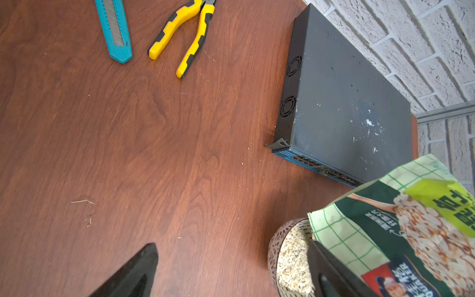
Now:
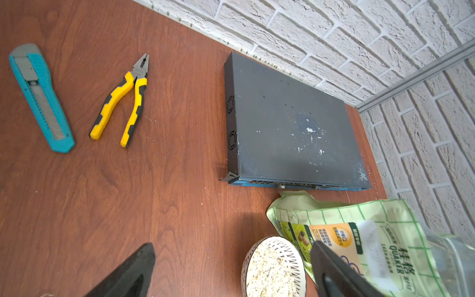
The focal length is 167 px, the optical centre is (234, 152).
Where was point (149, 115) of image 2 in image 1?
[208, 51]
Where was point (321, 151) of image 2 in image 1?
[375, 149]
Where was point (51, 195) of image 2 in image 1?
[102, 104]
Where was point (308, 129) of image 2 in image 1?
[367, 121]
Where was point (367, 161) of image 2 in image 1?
hidden
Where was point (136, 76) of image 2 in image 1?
[204, 1]
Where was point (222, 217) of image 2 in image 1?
[258, 184]
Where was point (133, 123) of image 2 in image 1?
[193, 53]
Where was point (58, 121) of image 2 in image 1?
[119, 25]
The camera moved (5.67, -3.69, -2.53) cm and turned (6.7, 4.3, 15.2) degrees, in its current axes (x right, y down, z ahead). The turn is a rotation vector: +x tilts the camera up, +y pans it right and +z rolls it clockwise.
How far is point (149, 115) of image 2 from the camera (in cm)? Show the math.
Match in image 1: (208, 51)
Lens distortion: small, but non-square pixels can throw off triangulation
Estimated depth ~ 29.5 cm
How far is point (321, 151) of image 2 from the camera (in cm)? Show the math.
Match in image 1: (375, 149)
Lens distortion: small
Corrected for the turn = (375, 149) rotated by (-6.7, -4.3, -15.2) degrees = (351, 135)
Disparity in x = 351 - 321 = 30 px
Pixels from centre = 351 - 234 = 117 px
Depth = (focal length * move right - pixels from centre * move ahead) / disparity = (167 * 5.67 - 117 * (-2.53)) / 30 = (946.89 - (-296.01)) / 30 = 1242.9 / 30 = 41.4 cm
